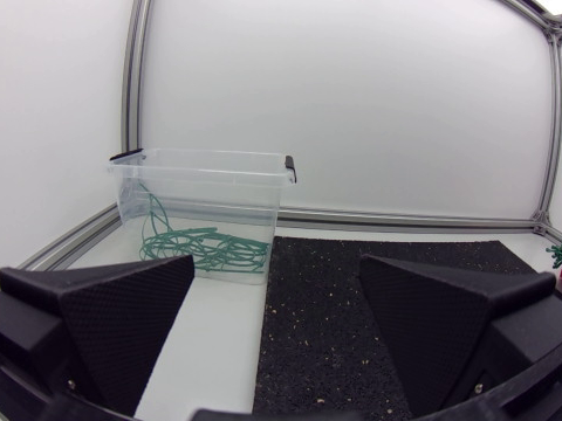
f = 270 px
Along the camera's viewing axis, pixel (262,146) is 60.7 cm out.
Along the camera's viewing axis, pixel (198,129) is 59.4 cm out.
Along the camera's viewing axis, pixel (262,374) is 22.6 cm out.
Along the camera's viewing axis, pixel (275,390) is 21.0 cm out.
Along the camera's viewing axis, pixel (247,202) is 33.6 cm out.
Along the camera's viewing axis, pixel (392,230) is 62.0 cm out.
